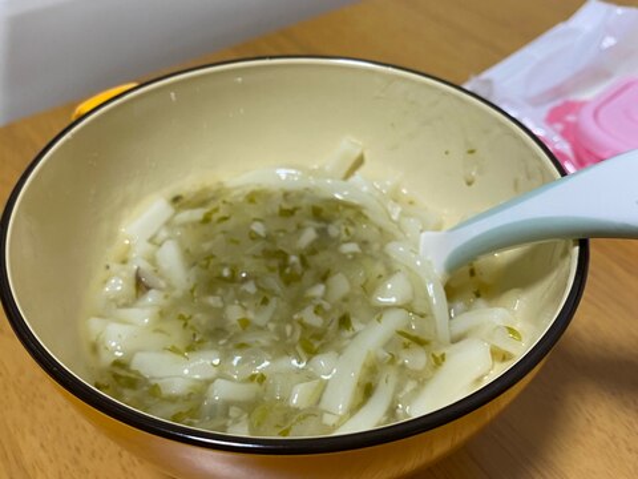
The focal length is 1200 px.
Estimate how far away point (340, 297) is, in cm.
23.8
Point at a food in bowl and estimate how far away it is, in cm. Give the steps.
Location: (290, 308)
Edge pixels: (99, 304), (517, 319)
Size in the image = √((517 - 99)² + (319 - 304)²) = 418 px
True size ≈ 8.2 cm
Distance from the camera = focal length · true size / size in the image = 1200 · 8.2 / 418 = 23.5 cm
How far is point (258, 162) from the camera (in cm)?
27.9
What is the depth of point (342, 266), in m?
0.247
